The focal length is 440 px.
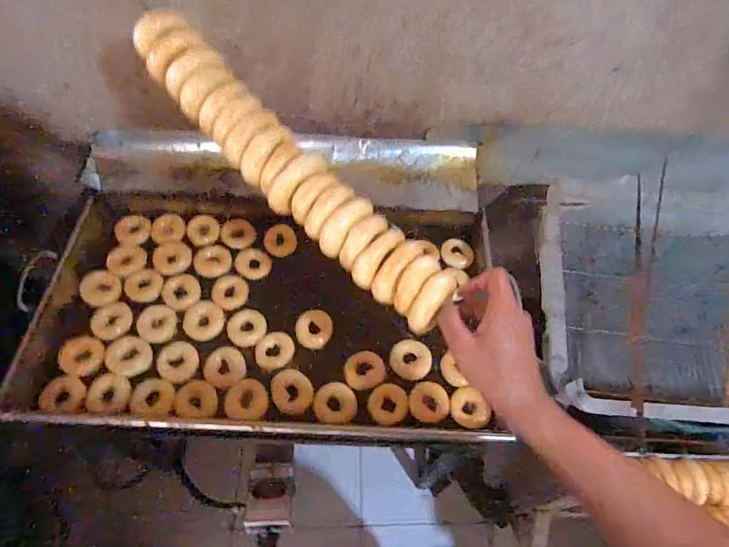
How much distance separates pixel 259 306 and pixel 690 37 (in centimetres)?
91.4

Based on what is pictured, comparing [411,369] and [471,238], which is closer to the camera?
[411,369]

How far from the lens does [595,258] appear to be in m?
0.985

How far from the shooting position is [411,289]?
1.527 ft

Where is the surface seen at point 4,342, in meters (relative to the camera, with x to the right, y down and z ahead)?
(-0.614, 0.118, 0.744)

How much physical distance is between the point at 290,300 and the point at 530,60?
2.117 ft

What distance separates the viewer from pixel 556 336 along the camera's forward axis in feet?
2.682

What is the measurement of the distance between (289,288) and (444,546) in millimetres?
1058

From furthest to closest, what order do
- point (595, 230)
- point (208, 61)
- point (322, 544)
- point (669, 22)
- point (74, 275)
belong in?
1. point (322, 544)
2. point (595, 230)
3. point (74, 275)
4. point (669, 22)
5. point (208, 61)

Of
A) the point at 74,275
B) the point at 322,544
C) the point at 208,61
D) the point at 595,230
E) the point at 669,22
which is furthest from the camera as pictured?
the point at 322,544

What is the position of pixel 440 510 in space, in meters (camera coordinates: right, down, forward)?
(0.251, 0.777, 1.433)

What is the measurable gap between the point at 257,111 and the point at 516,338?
26.55 inches

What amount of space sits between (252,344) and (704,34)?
964 millimetres

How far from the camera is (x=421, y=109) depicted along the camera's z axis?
2.927 feet

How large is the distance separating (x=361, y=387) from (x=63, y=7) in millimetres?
862

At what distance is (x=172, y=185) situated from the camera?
3.132 ft

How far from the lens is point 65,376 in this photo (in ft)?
2.551

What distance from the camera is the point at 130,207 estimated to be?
0.948m

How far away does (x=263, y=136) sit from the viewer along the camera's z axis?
493mm

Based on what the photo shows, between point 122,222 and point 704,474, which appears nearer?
point 704,474

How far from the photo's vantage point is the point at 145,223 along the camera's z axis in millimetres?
960

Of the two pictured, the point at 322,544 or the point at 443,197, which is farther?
the point at 322,544

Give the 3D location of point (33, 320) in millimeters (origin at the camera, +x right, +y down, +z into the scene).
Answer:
(-598, 85, 788)
